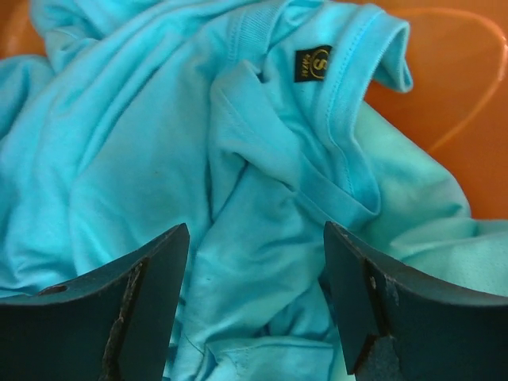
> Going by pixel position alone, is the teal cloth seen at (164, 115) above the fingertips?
yes
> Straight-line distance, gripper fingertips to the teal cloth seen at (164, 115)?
69 millimetres
